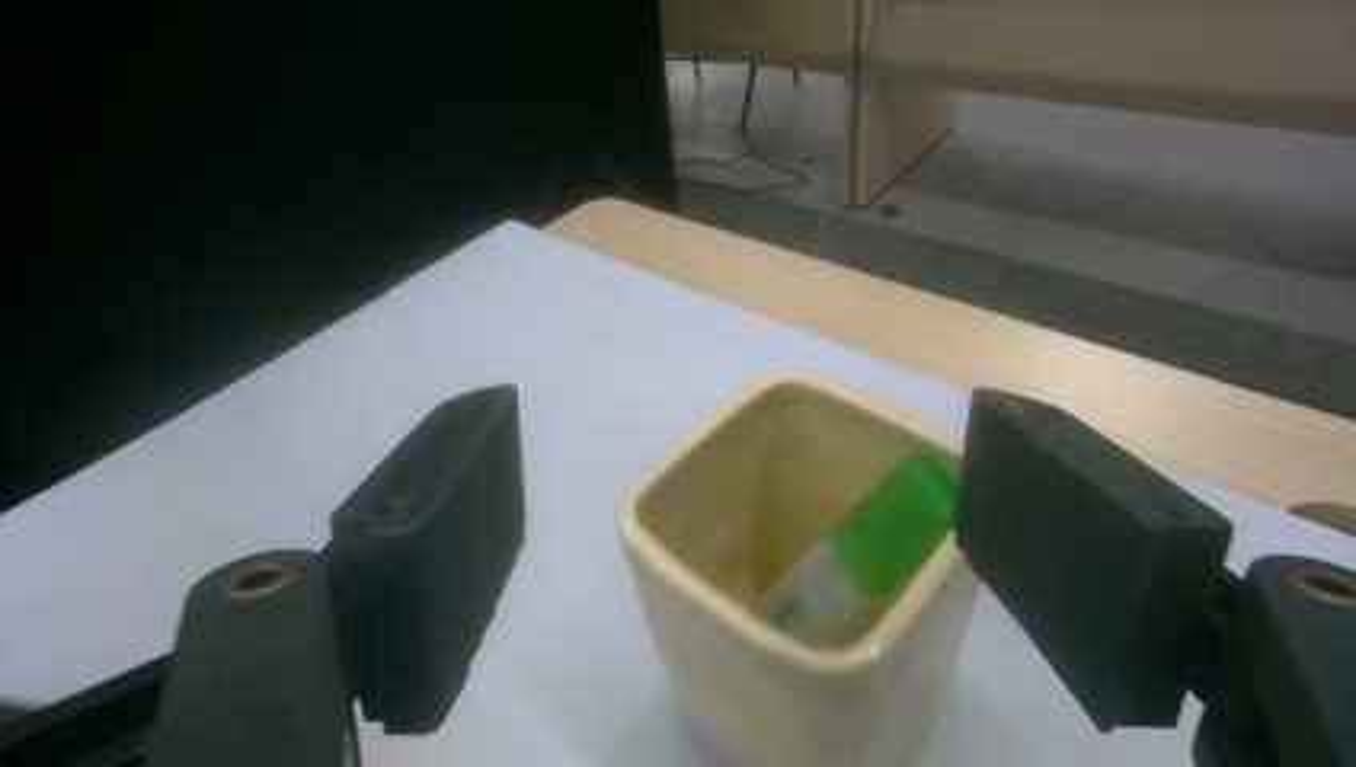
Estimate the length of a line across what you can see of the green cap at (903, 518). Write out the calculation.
True span ≈ 4.2 cm
Edges: (848, 573), (948, 474)
Span in pixels = √((948 - 848)² + (573 - 474)²) = 141 px
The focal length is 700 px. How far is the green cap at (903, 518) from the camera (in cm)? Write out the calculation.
Depth = focal length × true span / span in pixels = 700 × 4.2 / 141 = 20.9 cm
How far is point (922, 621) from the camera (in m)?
0.165
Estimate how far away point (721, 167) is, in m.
2.073
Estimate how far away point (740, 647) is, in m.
0.166
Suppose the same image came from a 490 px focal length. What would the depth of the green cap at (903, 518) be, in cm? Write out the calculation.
Depth = focal length × true span / span in pixels = 490 × 4.2 / 141 = 14.6 cm
